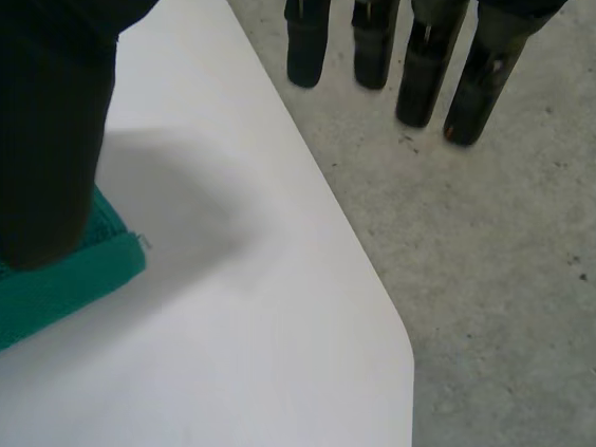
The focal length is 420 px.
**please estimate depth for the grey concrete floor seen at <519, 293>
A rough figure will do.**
0.50 m

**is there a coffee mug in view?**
No, no mug visible.

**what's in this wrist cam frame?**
Dark gripper fingers reach over a plain white surface with a green fabric-like item at its left, and a speckled grey floor shows beyond the edge.

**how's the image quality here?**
It's a bit soft and grainy, with the gripper parts in dark shadow.

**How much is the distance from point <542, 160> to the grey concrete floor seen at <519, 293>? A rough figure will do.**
0.16 m

